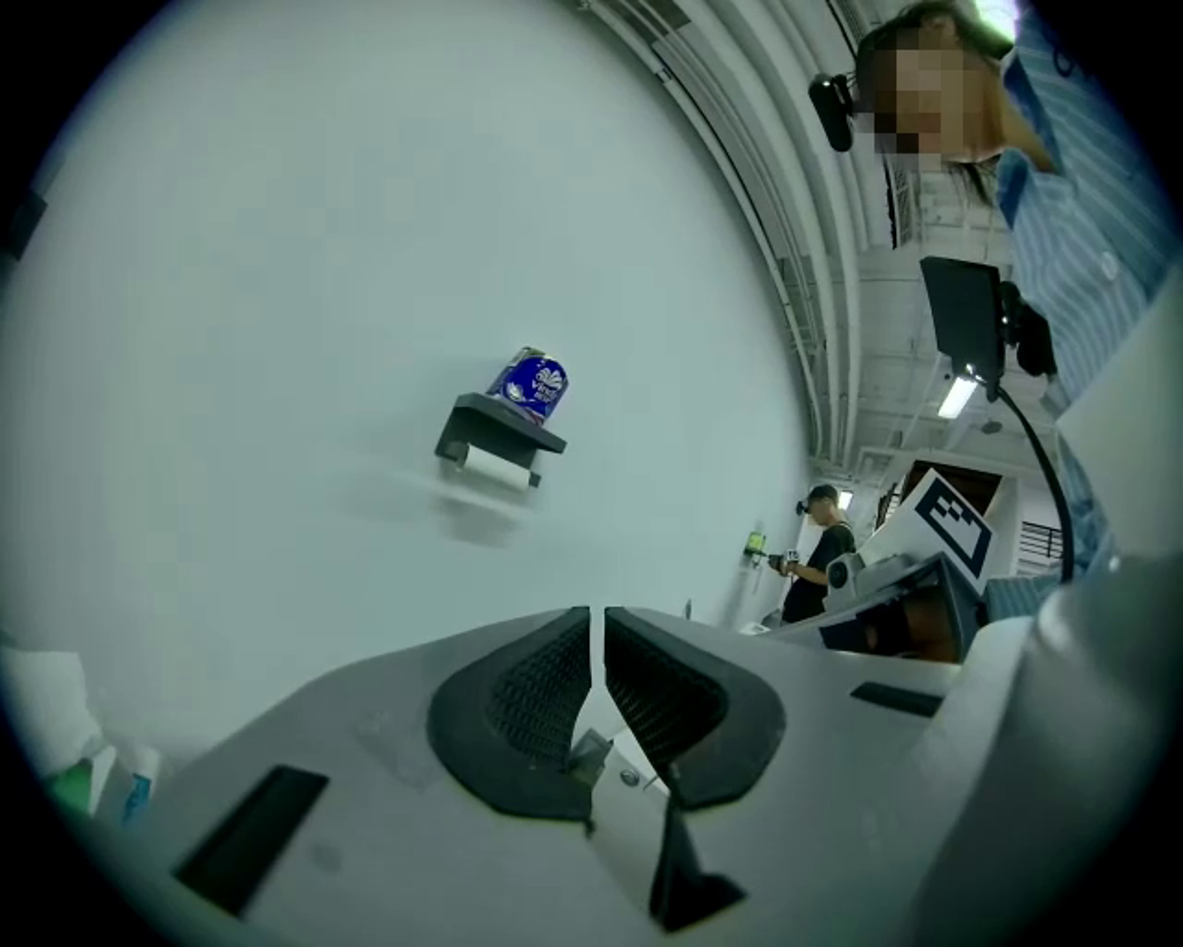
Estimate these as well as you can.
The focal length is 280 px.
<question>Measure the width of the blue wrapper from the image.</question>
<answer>About 0.090 m.</answer>
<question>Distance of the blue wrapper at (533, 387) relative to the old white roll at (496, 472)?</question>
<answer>About 0.132 m.</answer>
